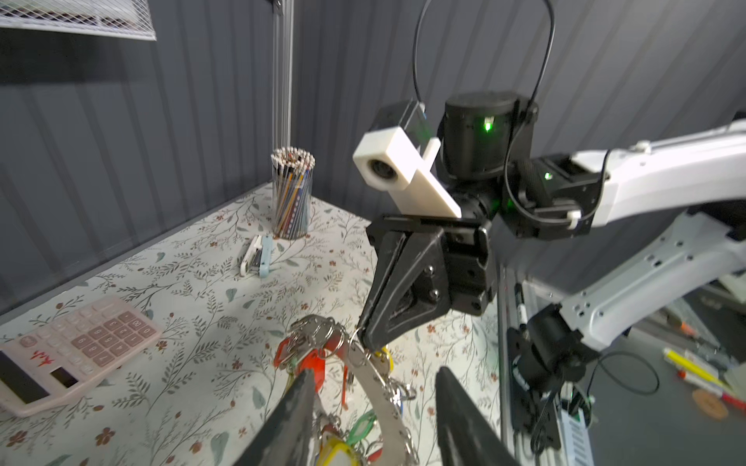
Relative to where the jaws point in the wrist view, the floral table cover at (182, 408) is 25.1 cm down.
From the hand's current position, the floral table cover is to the left.
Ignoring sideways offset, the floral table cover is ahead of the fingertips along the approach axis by 14.8 cm.
